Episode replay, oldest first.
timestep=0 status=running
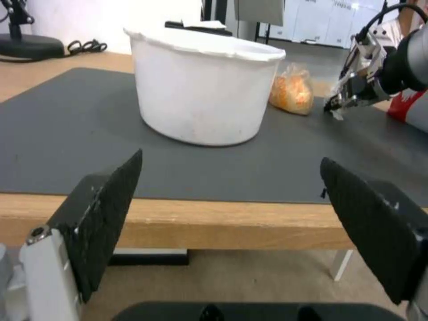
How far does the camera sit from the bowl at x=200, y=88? That's 25.0cm.
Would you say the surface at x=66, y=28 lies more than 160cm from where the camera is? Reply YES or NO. NO
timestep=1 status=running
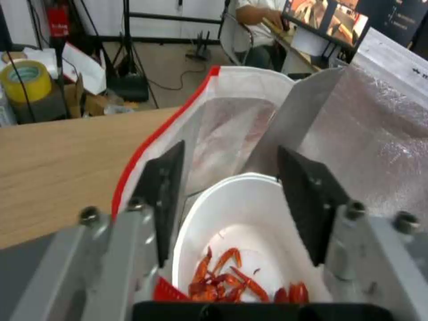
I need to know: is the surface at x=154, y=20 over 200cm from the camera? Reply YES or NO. YES
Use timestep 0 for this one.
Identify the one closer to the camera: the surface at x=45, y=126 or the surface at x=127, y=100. It's the surface at x=45, y=126.
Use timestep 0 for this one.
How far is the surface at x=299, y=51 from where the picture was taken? Roughly 293.2cm from the viewpoint.
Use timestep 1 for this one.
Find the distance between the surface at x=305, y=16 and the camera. Roughly 110.6cm.
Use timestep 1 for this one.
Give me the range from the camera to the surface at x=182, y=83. Depth: 233.5cm.
